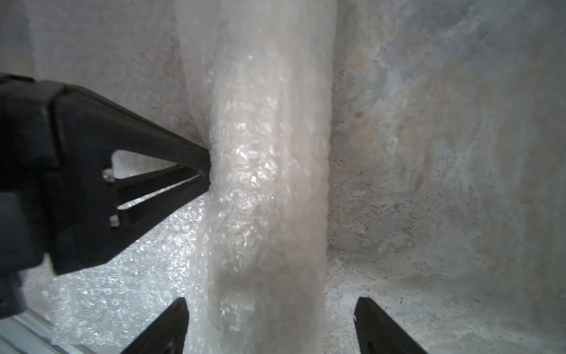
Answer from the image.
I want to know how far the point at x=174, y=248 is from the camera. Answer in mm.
159 millimeters
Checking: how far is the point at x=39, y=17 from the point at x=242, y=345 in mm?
290 millimeters
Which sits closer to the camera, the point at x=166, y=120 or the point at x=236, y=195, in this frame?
the point at x=236, y=195
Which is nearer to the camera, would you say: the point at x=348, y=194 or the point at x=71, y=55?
the point at x=348, y=194
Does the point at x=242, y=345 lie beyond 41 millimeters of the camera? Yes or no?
yes
